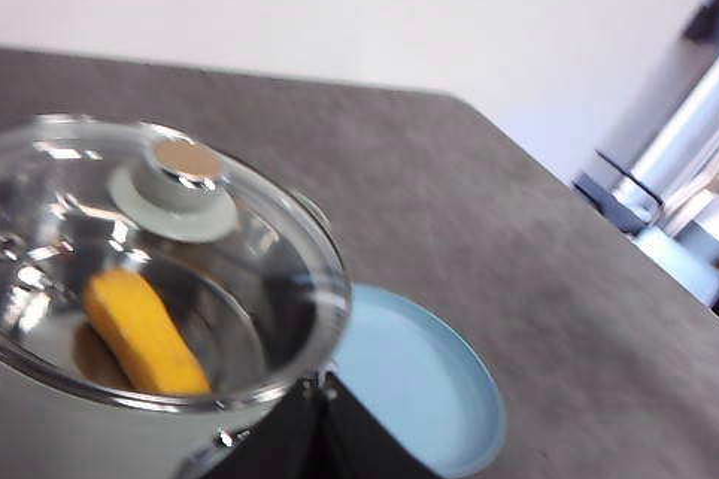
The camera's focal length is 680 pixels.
The axial distance from the jaws to the lid at pixel (x=44, y=205) is 28.2 cm.
The remaining forward travel before the fingers are even with the corn is 24.8 cm.
